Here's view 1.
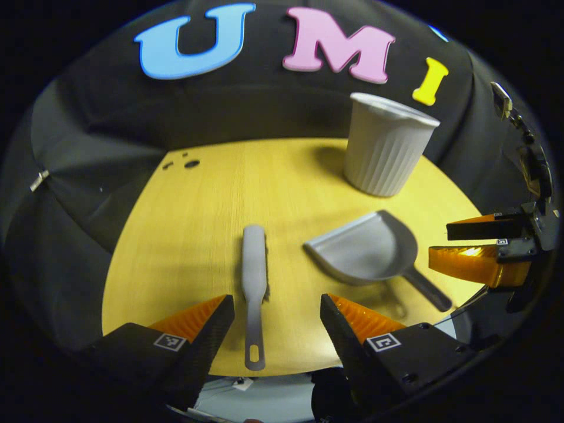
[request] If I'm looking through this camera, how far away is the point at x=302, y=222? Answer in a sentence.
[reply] From the look of it, the point at x=302, y=222 is 31.5 cm from the camera.
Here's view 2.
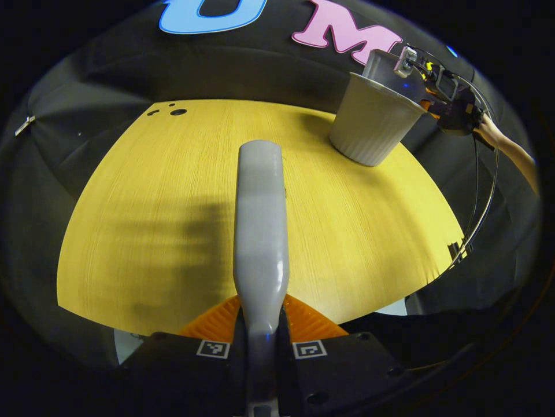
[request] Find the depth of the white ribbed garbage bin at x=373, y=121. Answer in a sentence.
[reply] The camera is separated from the white ribbed garbage bin at x=373, y=121 by 32.8 cm.
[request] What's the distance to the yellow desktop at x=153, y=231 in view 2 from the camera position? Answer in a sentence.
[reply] The camera's distance to the yellow desktop at x=153, y=231 in view 2 comes out to 22.2 cm.
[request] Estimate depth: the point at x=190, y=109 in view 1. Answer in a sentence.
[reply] Seen from the camera, the point at x=190, y=109 in view 1 lies at a depth of 38.4 cm.
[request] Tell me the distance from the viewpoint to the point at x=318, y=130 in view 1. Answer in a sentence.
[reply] The distance between the lens and the point at x=318, y=130 in view 1 is 53.7 cm.
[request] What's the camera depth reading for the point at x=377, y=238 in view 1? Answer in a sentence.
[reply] The estimated depth of the point at x=377, y=238 in view 1 from the camera is 28.9 cm.
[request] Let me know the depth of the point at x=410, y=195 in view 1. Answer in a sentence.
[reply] The point at x=410, y=195 in view 1 lies at roughly 37.8 cm from the camera.
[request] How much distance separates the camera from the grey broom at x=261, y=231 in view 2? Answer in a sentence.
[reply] The grey broom at x=261, y=231 in view 2 appears at a camera distance of 11.2 cm.
